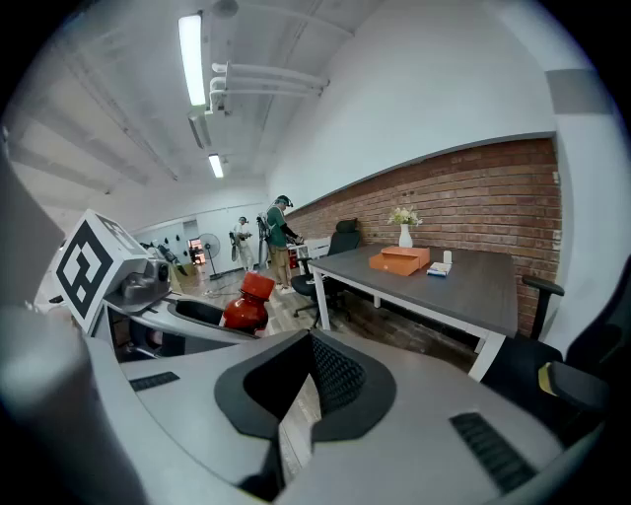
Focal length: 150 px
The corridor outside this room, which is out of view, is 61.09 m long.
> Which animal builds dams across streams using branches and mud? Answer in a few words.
The beaver
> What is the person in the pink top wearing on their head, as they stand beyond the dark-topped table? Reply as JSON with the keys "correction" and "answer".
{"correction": "The person's top is green, not pink.", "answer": "a dark cap"}
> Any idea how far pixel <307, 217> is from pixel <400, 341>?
2.27 m.
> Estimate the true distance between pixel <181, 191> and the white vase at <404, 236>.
4.91 m.
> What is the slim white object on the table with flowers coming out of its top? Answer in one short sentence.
It is a vase.
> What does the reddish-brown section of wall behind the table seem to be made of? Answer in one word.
Brick
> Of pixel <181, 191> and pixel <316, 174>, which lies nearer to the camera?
Pixel <316, 174>.
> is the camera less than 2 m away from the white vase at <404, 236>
Yes.
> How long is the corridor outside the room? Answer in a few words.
61.09 m
